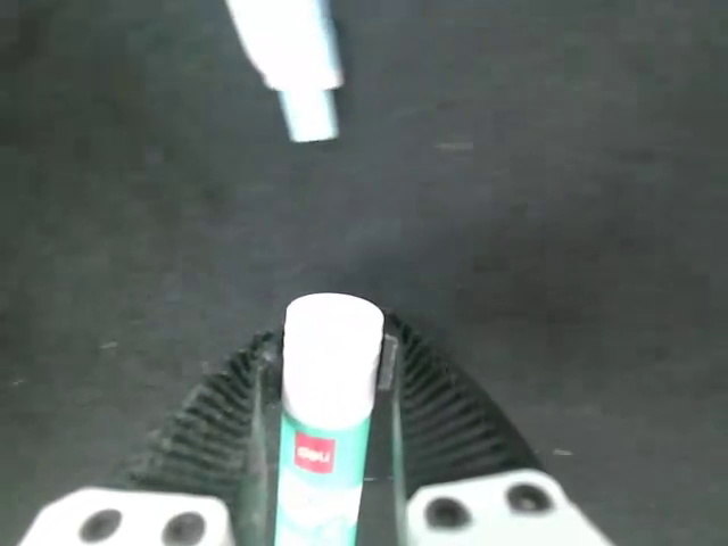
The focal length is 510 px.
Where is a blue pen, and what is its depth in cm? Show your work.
Location: (297, 68)
Edges: (260, 74), (338, 55)
Size in the image = sqrt((338 - 260)**2 + (74 - 55)**2) = 80 px
Real size ~ 1.7 cm
Depth = focal length * real size / size in the image = 510 * 1.7 / 80 = 10.8 cm
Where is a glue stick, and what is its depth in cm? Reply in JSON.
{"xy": [328, 456], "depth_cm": 12.0}
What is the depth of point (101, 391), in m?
0.150
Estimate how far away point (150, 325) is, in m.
0.140
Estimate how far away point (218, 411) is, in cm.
9.8
